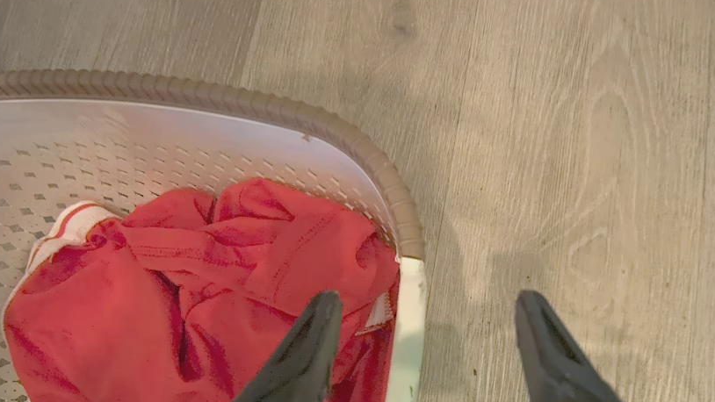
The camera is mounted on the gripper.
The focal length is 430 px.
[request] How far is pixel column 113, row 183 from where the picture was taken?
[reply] 29.9 cm, roughly.
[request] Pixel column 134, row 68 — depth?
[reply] 40.4 cm from the camera.
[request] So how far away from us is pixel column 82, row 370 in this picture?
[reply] Somewhere near 26.4 cm.
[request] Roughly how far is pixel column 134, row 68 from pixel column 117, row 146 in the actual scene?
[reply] About 16.7 cm apart.
